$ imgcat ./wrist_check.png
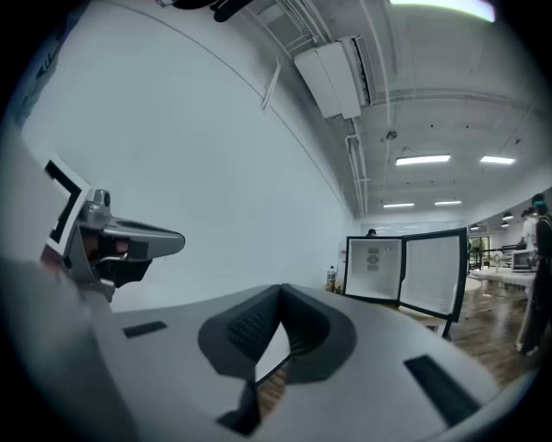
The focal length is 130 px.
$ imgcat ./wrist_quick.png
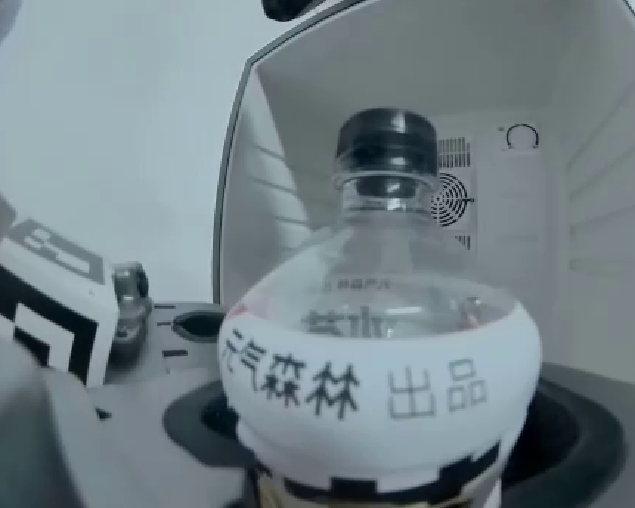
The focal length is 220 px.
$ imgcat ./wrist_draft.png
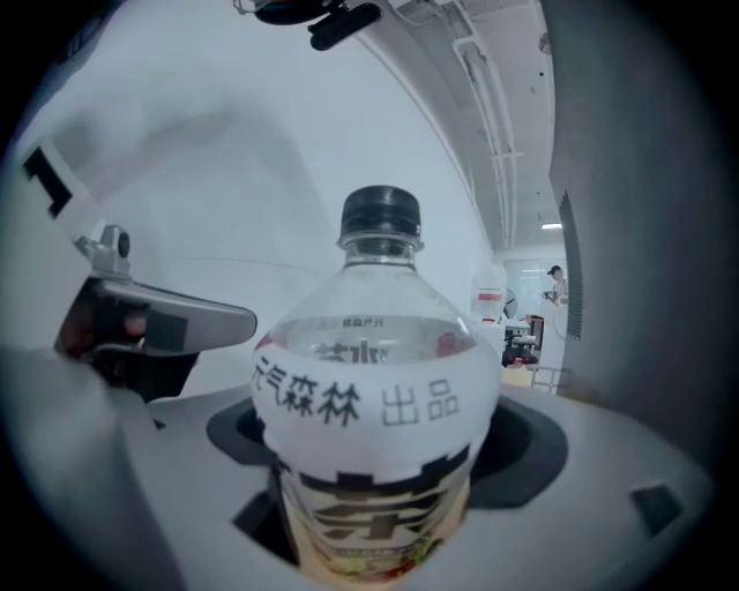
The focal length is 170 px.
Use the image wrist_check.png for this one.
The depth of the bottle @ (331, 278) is 41.6 inches.
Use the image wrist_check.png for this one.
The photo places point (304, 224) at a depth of 48.4 inches.
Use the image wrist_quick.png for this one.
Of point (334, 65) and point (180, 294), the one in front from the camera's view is point (334, 65).
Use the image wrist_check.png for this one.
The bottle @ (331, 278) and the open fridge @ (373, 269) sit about 14.4 inches from each other.
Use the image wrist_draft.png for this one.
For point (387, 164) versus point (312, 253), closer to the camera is point (312, 253).
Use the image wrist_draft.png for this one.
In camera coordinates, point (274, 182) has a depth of 9.6 inches.
